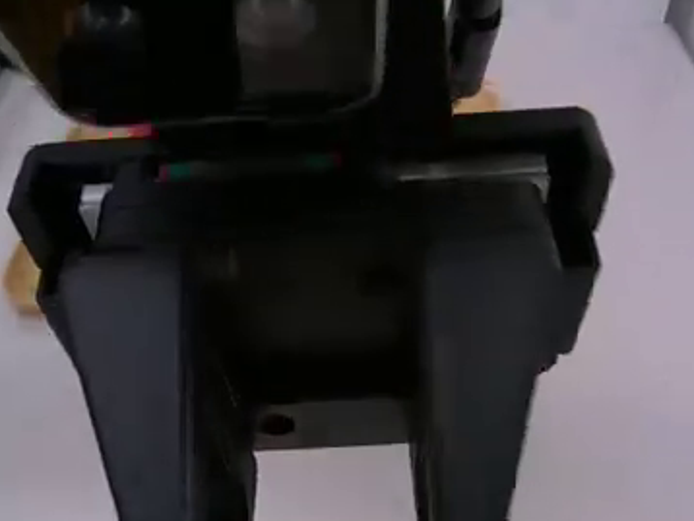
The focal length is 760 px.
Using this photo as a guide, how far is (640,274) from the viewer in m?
0.534

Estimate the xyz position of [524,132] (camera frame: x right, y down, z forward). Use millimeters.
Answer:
(30, -22, 134)

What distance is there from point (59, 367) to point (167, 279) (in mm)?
410

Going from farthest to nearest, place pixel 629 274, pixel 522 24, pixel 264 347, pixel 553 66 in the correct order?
pixel 522 24 > pixel 553 66 > pixel 629 274 > pixel 264 347

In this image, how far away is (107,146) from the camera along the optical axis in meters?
0.137

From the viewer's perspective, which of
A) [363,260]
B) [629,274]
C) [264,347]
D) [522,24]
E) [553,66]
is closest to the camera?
[363,260]

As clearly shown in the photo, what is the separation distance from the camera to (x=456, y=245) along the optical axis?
117 mm

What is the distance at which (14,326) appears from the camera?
1.701 ft

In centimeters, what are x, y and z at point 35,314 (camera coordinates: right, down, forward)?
(-21.8, 3.8, 52.5)

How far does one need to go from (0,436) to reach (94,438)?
59 millimetres

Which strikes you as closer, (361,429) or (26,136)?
(361,429)

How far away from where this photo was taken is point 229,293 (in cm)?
12.9

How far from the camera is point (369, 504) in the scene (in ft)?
1.327

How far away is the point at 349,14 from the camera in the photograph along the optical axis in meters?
0.093

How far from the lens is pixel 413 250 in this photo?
0.122 metres

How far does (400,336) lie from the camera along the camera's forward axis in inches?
5.67

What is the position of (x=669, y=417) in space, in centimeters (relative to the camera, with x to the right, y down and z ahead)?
(18.9, 9.2, 44.2)

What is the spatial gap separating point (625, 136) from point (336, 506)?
42.6 centimetres

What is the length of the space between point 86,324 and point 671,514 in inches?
14.68

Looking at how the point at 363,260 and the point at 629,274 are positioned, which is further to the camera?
the point at 629,274

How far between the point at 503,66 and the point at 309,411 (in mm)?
663

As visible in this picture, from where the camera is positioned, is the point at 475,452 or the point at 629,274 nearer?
the point at 475,452
